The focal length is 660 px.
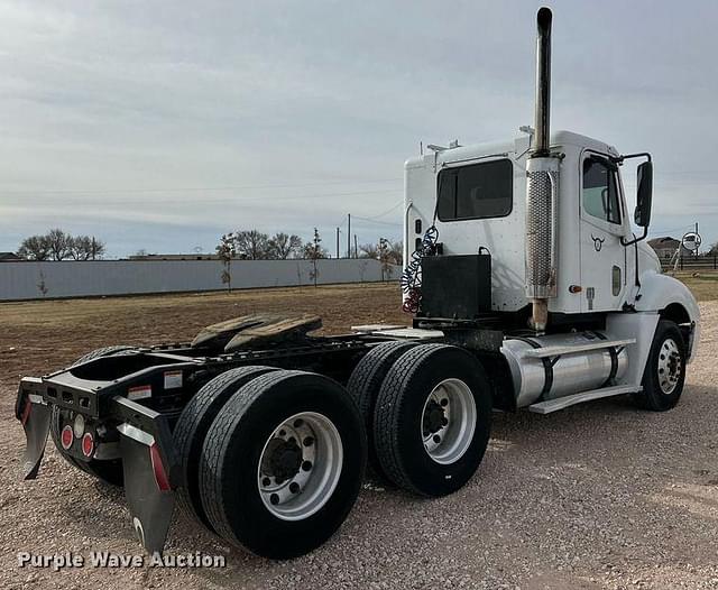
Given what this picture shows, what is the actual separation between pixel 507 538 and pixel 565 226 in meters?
3.40

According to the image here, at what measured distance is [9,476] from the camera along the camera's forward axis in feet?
17.3

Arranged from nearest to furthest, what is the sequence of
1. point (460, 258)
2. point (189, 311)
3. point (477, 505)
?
1. point (477, 505)
2. point (460, 258)
3. point (189, 311)

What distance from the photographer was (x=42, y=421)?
451 centimetres

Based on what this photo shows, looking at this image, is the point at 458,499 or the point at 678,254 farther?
the point at 678,254

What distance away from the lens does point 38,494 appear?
486 cm

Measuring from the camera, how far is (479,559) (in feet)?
12.5

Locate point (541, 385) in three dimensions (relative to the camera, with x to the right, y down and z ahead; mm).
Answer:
(1708, 846, 6156)

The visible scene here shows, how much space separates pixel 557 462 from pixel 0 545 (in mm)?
4209

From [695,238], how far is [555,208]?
301 centimetres

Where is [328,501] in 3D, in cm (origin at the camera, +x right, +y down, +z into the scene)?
(-19, 126, 400)

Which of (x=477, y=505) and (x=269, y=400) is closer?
(x=269, y=400)

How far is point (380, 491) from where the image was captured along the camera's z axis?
494 cm

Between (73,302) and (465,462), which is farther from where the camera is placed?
(73,302)

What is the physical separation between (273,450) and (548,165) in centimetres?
391

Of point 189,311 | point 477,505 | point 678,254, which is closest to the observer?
point 477,505

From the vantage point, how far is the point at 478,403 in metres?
5.21

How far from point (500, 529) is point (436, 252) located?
11.7 feet

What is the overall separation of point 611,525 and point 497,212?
11.3 ft

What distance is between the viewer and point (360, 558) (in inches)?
150

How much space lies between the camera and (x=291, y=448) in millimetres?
3988

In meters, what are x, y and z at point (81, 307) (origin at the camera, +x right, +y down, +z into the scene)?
(-13.62, 0.63, 32.22)

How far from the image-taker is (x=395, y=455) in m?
4.55
